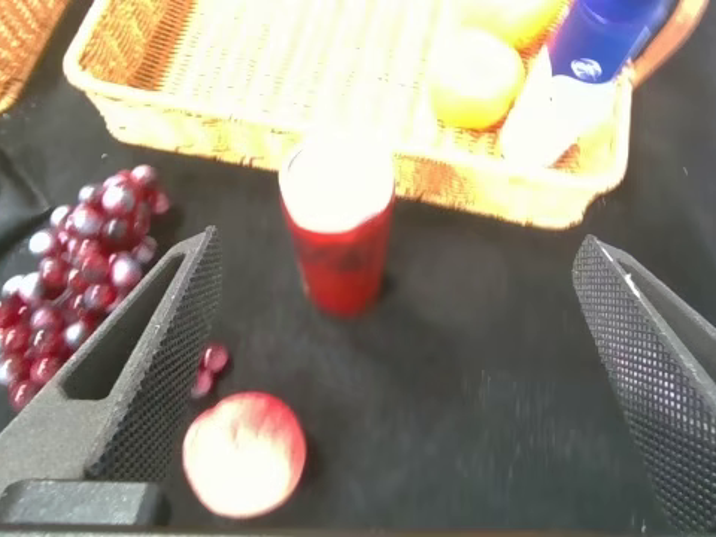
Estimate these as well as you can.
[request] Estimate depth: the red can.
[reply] Depth: 22.7 cm.
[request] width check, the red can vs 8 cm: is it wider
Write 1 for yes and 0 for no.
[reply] 0
